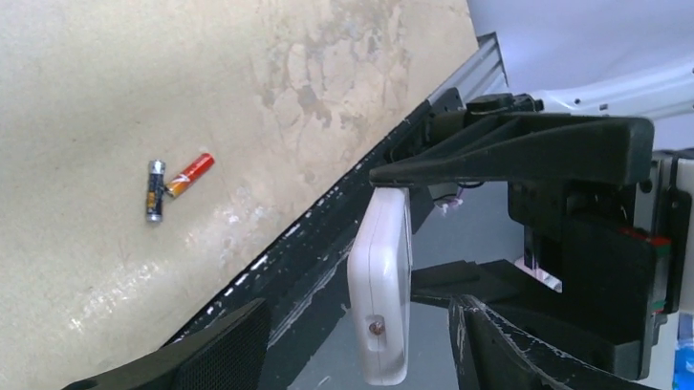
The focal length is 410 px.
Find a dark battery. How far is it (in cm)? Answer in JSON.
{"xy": [156, 164], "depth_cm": 28.2}
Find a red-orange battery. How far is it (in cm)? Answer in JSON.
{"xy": [187, 177], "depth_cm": 29.7}
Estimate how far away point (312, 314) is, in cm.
39.4
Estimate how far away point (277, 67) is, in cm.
36.8
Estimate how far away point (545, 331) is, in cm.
18.3
